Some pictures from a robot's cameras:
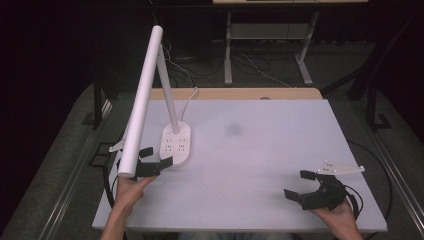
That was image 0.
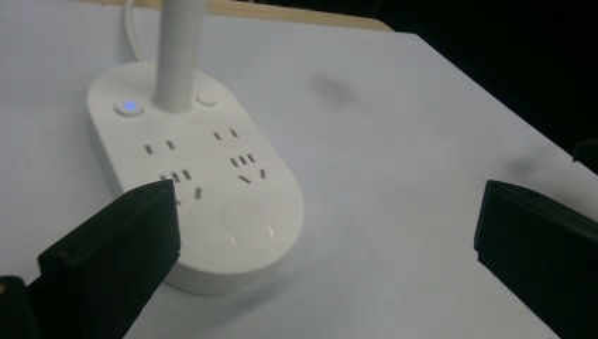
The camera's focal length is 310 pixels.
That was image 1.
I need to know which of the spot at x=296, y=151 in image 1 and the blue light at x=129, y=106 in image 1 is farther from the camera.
The spot at x=296, y=151 in image 1.
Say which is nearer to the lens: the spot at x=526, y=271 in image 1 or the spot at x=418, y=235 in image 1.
The spot at x=526, y=271 in image 1.
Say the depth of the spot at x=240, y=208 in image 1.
About 177 millimeters.
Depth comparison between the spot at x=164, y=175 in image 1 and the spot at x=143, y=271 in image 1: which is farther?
The spot at x=164, y=175 in image 1.
